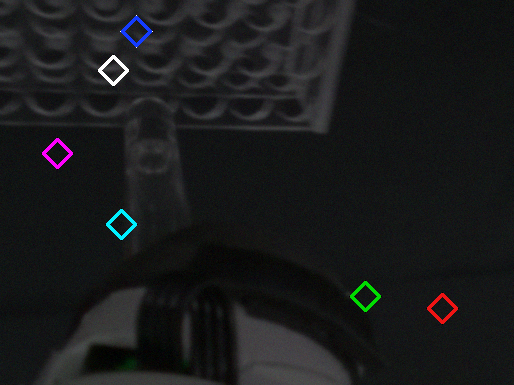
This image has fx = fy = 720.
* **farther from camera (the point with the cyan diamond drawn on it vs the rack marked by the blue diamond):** the point with the cyan diamond drawn on it
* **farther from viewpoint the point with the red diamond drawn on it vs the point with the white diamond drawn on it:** the point with the red diamond drawn on it
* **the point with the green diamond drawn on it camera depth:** 0.56 metres
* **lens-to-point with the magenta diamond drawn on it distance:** 0.44 metres
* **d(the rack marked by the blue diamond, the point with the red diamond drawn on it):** 0.34 metres
